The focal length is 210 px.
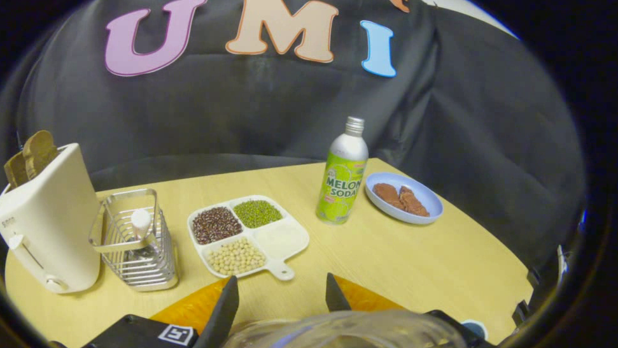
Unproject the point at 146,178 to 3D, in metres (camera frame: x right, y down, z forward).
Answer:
(-0.477, -0.002, 0.483)

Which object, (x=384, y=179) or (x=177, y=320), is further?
(x=384, y=179)

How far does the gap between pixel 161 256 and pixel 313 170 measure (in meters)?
0.419

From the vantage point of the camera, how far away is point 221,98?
0.488 meters

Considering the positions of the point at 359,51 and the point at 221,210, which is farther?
the point at 359,51

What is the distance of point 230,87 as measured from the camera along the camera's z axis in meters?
0.484

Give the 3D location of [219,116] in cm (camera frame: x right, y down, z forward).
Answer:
(-23.7, -18.7, 51.1)

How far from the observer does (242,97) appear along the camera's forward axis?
1.693 feet

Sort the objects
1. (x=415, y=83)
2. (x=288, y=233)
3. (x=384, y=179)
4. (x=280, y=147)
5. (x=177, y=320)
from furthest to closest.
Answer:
1. (x=415, y=83)
2. (x=280, y=147)
3. (x=384, y=179)
4. (x=288, y=233)
5. (x=177, y=320)

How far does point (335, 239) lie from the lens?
0.993 ft

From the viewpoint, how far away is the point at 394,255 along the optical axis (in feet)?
0.932

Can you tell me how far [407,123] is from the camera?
84.5 cm

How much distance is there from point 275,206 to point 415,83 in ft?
2.880

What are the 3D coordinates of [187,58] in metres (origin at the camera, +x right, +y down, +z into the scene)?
(-0.288, -0.352, 0.381)

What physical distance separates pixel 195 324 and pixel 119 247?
4.42 inches

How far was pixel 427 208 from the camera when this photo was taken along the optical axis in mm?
422

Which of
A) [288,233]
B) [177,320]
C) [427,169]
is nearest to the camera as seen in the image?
[177,320]

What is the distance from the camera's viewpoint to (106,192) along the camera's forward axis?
12.03 inches

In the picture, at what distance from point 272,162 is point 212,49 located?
439 millimetres

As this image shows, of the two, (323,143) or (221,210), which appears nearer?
(221,210)

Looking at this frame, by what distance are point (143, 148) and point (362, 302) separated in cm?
61.6

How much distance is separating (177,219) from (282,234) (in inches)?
6.88

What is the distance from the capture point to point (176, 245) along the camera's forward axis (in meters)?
0.228
